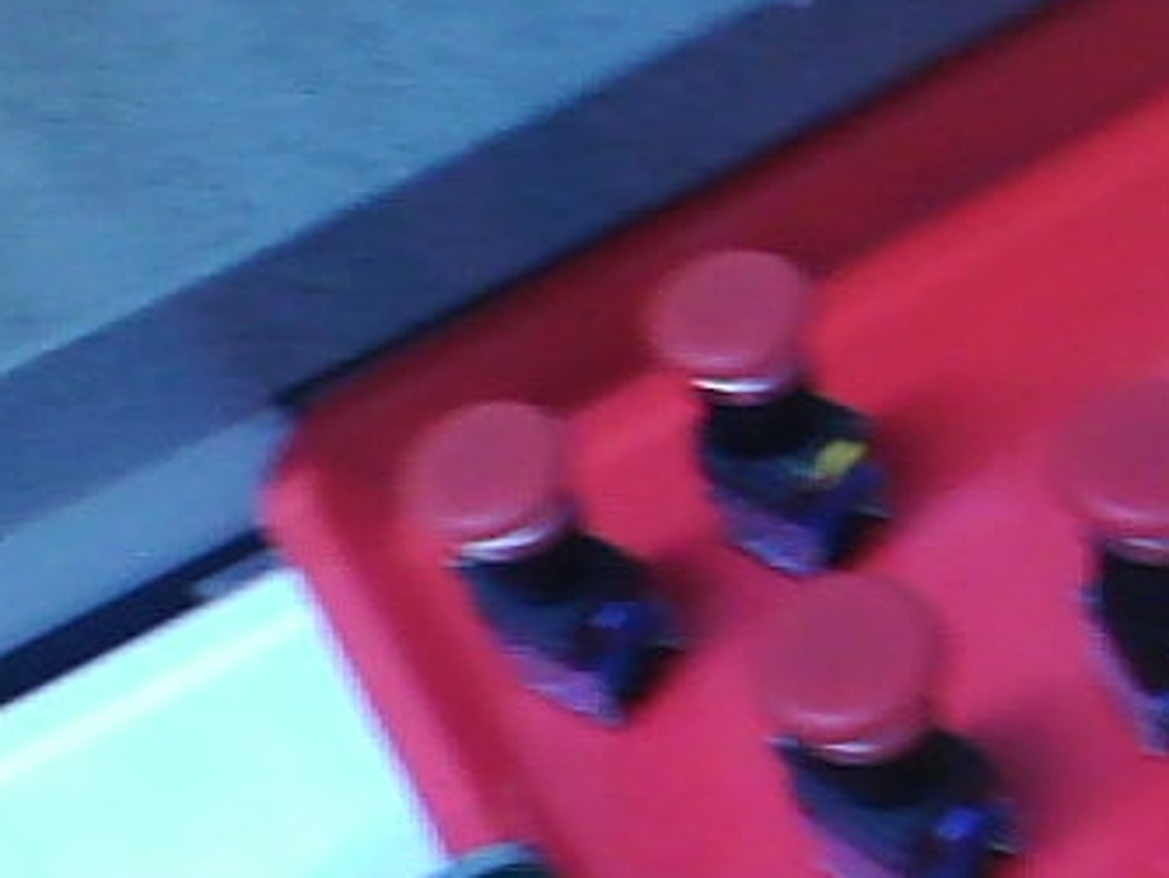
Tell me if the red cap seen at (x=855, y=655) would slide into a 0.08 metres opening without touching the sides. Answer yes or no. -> yes
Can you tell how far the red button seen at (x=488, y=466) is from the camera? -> Looks like 0.361 metres.
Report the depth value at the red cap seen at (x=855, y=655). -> Roughly 0.312 metres.
